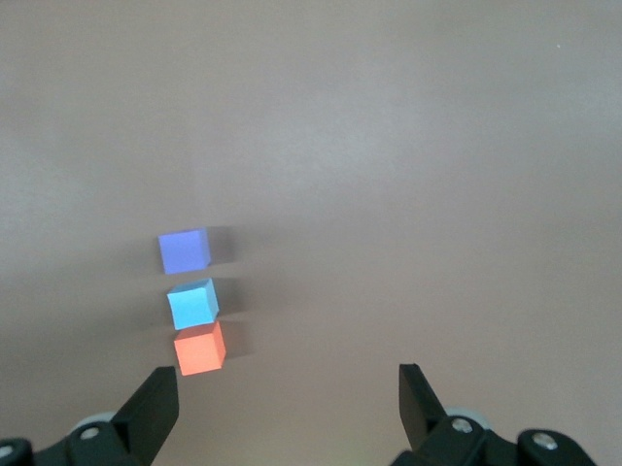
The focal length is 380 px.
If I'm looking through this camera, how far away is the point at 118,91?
Roughly 587 millimeters.
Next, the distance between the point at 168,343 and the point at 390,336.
Roughly 392 millimeters.
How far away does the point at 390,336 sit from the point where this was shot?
Roughly 684 millimeters.
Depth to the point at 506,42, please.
Roughly 631 millimeters.
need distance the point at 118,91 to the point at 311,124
Roughly 309 millimeters.
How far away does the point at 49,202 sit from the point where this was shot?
Roughly 600 millimeters.
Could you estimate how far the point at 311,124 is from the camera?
Roughly 621 millimeters.
